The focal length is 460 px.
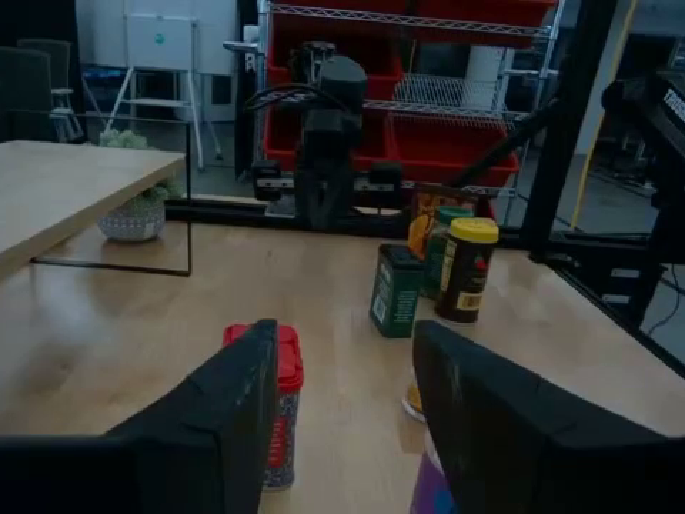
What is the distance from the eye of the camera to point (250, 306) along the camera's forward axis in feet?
1.684

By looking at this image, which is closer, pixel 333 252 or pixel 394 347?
pixel 394 347

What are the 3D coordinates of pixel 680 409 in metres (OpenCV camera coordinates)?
(0.292, 0.132, 0.421)

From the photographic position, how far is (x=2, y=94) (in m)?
2.865

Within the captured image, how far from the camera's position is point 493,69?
2.582 metres

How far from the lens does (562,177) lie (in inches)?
29.46

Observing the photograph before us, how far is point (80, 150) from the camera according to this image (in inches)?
18.77

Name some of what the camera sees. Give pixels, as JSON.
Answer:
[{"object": "red tin", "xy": [286, 417]}]

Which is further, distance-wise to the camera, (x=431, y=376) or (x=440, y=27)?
(x=440, y=27)

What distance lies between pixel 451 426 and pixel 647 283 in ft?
2.933

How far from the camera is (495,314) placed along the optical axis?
55.8 cm

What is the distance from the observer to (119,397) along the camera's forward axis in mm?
347

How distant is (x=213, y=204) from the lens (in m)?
0.808

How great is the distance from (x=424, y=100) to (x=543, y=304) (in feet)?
6.036

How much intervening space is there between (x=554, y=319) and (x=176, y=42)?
4522 mm

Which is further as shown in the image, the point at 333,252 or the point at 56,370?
the point at 333,252

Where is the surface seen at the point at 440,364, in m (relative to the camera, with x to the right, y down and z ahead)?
(0.019, 0.021, 0.090)

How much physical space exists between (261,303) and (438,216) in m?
0.229
